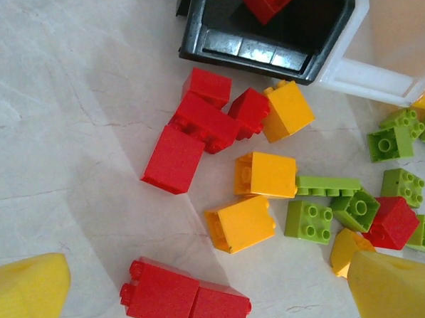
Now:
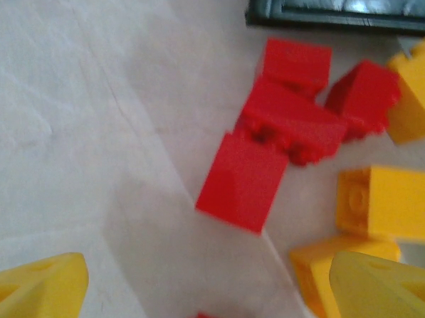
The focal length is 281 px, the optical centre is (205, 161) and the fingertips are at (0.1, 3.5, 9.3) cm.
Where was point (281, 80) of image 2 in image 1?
[201, 95]
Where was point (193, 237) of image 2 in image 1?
[137, 201]
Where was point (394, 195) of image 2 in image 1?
[265, 169]
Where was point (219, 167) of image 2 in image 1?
[160, 147]
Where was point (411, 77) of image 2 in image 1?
[275, 101]
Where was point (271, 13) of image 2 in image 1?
[195, 51]
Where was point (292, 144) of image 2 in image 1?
[207, 136]
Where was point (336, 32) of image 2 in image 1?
[234, 68]
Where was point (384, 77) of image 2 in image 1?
[260, 99]
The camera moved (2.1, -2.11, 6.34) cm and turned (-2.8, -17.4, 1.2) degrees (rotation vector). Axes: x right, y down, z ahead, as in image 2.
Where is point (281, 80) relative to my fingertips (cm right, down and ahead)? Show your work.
Same point in image 1: (201, 95)
Lens distortion: small
With the camera's turn undone = (201, 95) rotated by (2.8, 17.4, -1.2) degrees = (288, 76)
Disparity in x = 288 - 281 = 7 px, too small to triangulate
Depth by eye ~ 13.2 cm
Right of the camera = (x - centre x) * depth / focal length = (281 - 205) * 13.2 / 281 = 3.6 cm
Down from the camera = (y - centre y) * depth / focal length = (80 - 161) * 13.2 / 281 = -3.8 cm
From the fingertips = (right, down, depth) - fingertips = (3.6, -3.8, 13.2) - (0.1, 3.5, 9.3) = (3.5, -7.3, 3.9) cm
Is that point where the fingertips would close? no
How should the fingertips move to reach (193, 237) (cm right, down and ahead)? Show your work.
Same point in image 1: (137, 201)
Lens distortion: small
With the camera's turn undone = (137, 201) rotated by (2.8, 17.4, -1.2) degrees = (224, 187)
Disparity in y = 187 - 237 = -50 px
Pixels from centre = 187 - 161 = 26 px
Depth = (focal length * move down - pixels from centre * move ahead) / disparity = (281 * (-2.11) - 26 * 6.34) / (-50) = (-592.91 - 164.84) / (-50) = -757.75 / (-50) = 15.2 cm
Right of the camera = (x - centre x) * depth / focal length = (193 - 205) * 15.2 / 281 = -0.6 cm
Down from the camera = (y - centre y) * depth / focal length = (237 - 161) * 15.2 / 281 = 4.1 cm
From the fingertips = (right, down, depth) - fingertips = (-0.6, 4.1, 15.2) - (0.1, 3.5, 9.3) = (-0.7, 0.6, 5.9) cm
Is that point where the fingertips would close? no
